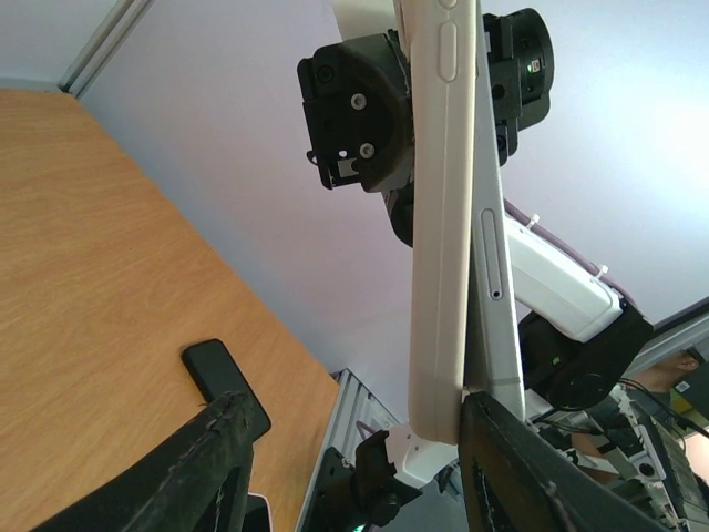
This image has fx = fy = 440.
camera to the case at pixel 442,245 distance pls approx. 9.0 cm
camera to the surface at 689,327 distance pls approx. 71.8 cm
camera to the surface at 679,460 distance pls approx. 73.3 cm
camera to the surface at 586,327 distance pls approx. 39.4 cm
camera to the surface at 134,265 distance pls approx. 60.0 cm
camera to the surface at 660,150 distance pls approx. 66.3 cm
